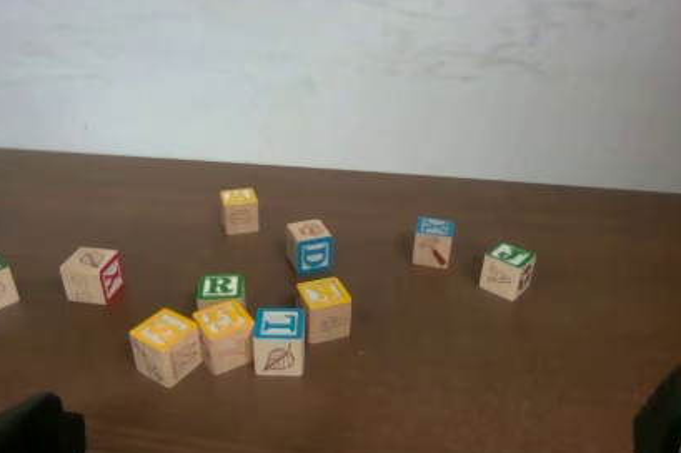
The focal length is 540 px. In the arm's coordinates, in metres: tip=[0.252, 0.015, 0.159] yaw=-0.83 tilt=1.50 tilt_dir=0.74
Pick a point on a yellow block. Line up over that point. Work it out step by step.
Yellow block: pixel (325, 293)
Where the gripper would land: below the image
Gap right in the image ~ -0.004 m
Gap up in the image ~ 0.236 m
Image right, in the arm's axes = (cos(yaw), sin(yaw)) = (cos(-0.83), sin(-0.83)) = (0.675, -0.738)
Image up, in the arm's axes = (-sin(yaw), cos(yaw)) = (0.738, 0.675)
Move = gap right * image right + gap up * image up = -0.004 * (0.675, -0.738) + 0.236 * (0.738, 0.675) = (0.171, 0.162) m
Goal = tip + move = (0.252, 0.015) + (0.171, 0.162) = (0.423, 0.177) m
Length of the move = sqrt(0.171**2 + 0.162**2) = 0.236 m
Lined up to begin with (within 0.02 m)? 0.236 >= 0.02, so no
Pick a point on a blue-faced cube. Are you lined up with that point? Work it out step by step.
Blue-faced cube: pixel (280, 322)
Where the gripper would land: below the image
Gap right in the image ~ -0.031 m
Gap up in the image ~ 0.203 m
Image right, in the arm's axes = (cos(yaw), sin(yaw)) = (cos(-0.83), sin(-0.83)) = (0.675, -0.738)
Image up, in the arm's axes = (-sin(yaw), cos(yaw)) = (0.738, 0.675)
Move = gap right * image right + gap up * image up = -0.031 * (0.675, -0.738) + 0.203 * (0.738, 0.675) = (0.129, 0.160) m
Goal = tip + move = (0.252, 0.015) + (0.129, 0.160) = (0.381, 0.175) m
Length of the move = sqrt(0.129**2 + 0.160**2) = 0.206 m
Lined up (within 0.02 m)? 0.206 >= 0.02, so no
